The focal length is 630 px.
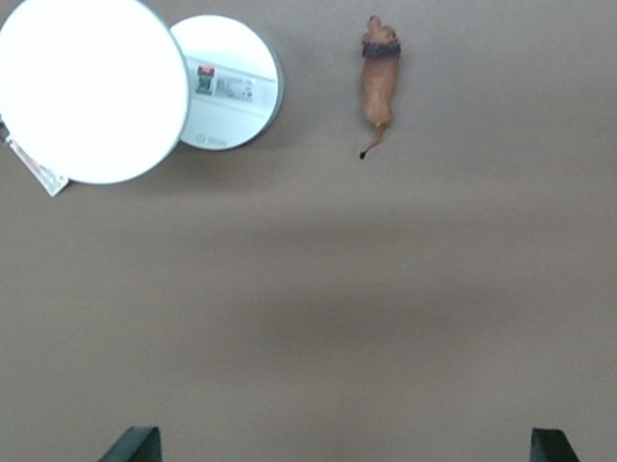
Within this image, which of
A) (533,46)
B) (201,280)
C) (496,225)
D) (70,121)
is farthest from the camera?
(201,280)

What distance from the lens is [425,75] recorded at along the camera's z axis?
1.884 ft

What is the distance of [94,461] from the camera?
0.71 m

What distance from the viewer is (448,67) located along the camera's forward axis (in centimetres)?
57.0

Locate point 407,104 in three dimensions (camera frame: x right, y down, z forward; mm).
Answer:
(94, -120, 583)

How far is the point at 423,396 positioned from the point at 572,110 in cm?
32.9

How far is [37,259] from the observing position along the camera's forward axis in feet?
2.15

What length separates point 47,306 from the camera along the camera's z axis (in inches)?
26.28

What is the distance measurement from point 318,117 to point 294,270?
15.4cm

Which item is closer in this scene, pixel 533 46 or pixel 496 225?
pixel 533 46

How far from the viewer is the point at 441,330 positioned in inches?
25.06

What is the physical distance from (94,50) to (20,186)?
308mm

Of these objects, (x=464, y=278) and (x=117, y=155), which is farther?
(x=464, y=278)

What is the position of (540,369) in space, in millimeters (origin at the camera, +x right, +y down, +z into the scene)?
(243, 146, 637)

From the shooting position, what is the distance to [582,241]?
1.966 ft

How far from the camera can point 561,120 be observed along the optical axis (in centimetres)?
57.2

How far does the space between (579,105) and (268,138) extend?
29.8 centimetres

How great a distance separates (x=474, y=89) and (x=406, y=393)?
0.32m

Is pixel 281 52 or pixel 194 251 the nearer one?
pixel 281 52

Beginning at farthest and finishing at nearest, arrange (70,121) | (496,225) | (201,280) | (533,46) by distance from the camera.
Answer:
(201,280) > (496,225) > (533,46) > (70,121)

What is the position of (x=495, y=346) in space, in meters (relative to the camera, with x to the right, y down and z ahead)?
(0.194, 0.120, 0.636)

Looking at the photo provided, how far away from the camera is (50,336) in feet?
2.22

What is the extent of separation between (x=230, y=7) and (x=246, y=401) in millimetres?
396
